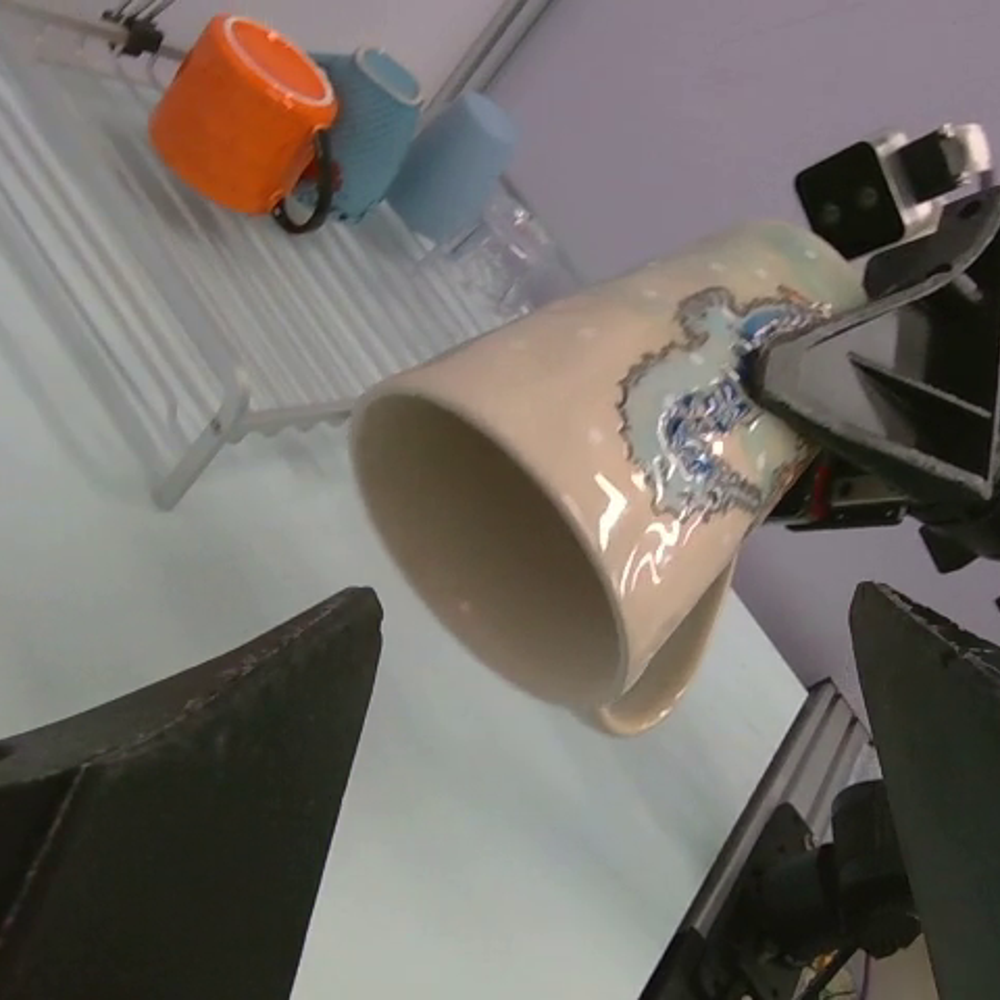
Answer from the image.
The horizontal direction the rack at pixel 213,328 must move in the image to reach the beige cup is right.
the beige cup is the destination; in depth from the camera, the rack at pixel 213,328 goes closer
